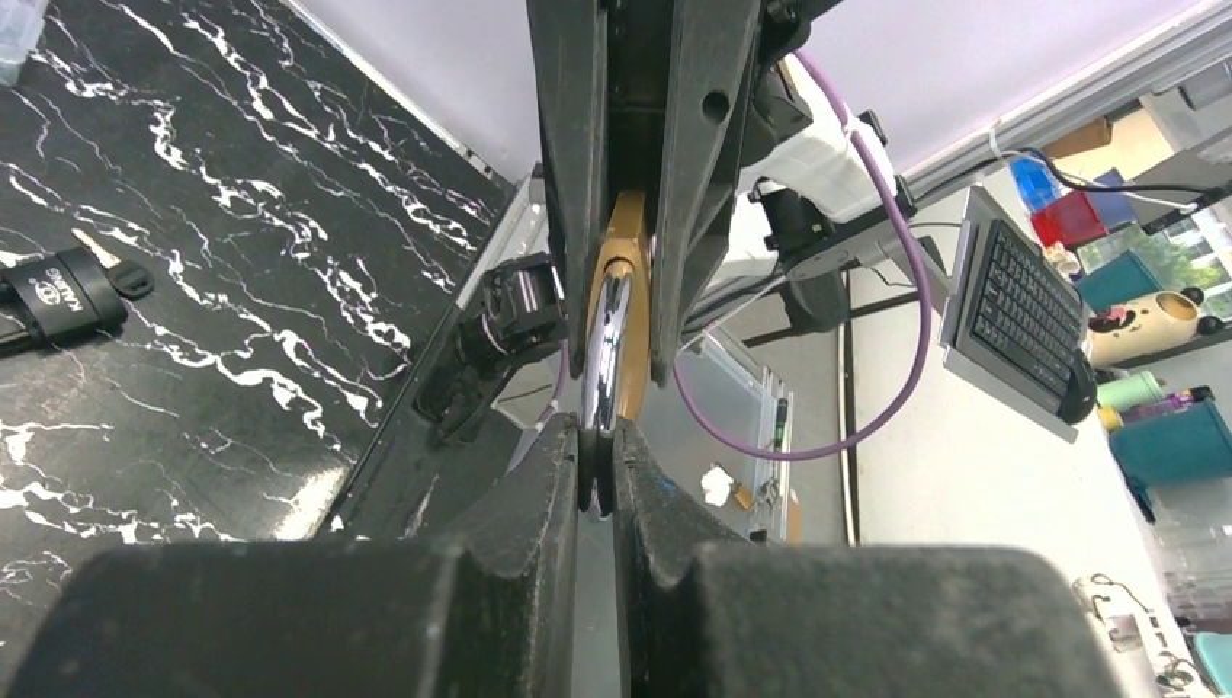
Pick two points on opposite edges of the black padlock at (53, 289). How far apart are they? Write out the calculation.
Actual size ~ 5.7 cm
Endpoints: (45, 257), (68, 341)
Size in the image = sqrt((68 - 45)**2 + (341 - 257)**2) = 87 px
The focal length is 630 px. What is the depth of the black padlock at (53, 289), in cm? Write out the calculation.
Depth = focal length * actual size / size in the image = 630 * 5.7 / 87 = 41.3 cm
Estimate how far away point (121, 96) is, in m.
0.510
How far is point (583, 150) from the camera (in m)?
0.185
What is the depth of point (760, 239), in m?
0.540
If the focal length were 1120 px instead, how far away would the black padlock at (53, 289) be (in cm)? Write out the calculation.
Depth = focal length * actual size / size in the image = 1120 * 5.7 / 87 = 73.4 cm
